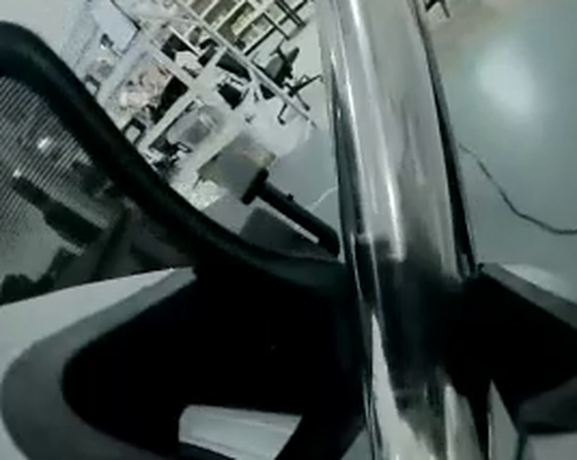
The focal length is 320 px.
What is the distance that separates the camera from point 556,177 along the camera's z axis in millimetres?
785

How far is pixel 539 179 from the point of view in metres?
0.829

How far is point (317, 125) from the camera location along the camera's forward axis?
270.5 centimetres

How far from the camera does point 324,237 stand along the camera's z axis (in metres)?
0.787

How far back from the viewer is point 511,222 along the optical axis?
0.864m

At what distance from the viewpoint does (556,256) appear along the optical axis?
2.398ft

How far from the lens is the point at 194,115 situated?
232.1 centimetres

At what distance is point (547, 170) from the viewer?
81.3cm

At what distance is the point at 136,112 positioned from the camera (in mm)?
2239
